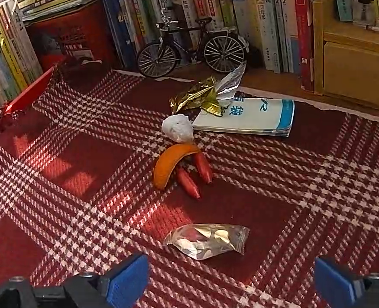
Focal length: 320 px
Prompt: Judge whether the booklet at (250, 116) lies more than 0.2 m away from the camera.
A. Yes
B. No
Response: A

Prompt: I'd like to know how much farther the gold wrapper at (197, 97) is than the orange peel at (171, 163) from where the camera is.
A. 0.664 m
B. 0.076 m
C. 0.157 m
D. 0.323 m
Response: B

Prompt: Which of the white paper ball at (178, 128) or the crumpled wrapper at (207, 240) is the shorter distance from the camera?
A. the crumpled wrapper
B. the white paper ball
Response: A

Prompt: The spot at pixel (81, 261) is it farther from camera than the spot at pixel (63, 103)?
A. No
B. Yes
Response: A

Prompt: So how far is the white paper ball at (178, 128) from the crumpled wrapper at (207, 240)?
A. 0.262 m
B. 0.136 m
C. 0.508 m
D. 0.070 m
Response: B

